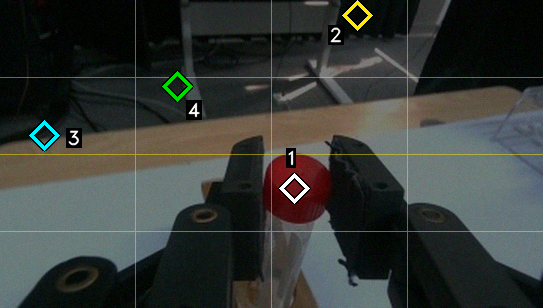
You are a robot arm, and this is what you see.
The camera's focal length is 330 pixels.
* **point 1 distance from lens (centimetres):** 8.6
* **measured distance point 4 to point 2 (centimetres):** 137.5
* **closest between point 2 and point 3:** point 3
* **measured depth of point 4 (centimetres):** 165.7
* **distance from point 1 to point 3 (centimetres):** 147.3
